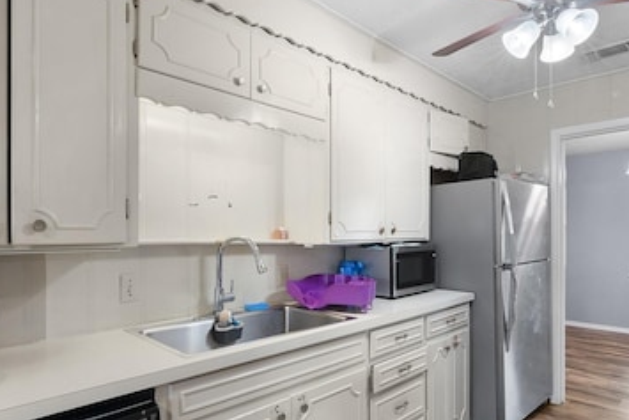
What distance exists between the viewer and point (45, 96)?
4.22ft

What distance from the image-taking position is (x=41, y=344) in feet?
4.62

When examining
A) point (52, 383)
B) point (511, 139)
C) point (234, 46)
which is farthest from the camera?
point (511, 139)

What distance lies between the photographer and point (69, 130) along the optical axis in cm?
133

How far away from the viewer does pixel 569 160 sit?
226 inches

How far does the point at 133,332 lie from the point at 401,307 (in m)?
1.28

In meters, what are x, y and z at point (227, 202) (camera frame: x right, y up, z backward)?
(-0.41, 0.02, -1.99)

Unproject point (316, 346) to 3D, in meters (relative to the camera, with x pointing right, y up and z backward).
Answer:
(0.01, -0.54, -1.60)

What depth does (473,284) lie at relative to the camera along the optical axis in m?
2.65

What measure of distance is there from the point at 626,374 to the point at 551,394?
1.15 meters

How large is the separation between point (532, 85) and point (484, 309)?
73.0 inches

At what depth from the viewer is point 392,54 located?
270 cm

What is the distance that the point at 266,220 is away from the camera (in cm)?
212

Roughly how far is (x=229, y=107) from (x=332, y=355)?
1111mm

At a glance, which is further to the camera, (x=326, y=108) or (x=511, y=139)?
(x=511, y=139)

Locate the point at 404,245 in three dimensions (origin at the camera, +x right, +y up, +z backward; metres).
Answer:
(0.55, -0.23, -2.54)

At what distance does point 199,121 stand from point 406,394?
1.67 metres

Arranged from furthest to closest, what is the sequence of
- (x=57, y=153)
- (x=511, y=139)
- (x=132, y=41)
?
(x=511, y=139), (x=132, y=41), (x=57, y=153)

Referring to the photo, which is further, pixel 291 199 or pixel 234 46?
pixel 291 199

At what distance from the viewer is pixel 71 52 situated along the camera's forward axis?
4.43 feet

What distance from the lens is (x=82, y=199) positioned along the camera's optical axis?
134cm

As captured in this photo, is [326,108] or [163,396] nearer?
[163,396]

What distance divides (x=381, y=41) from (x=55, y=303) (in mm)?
2193
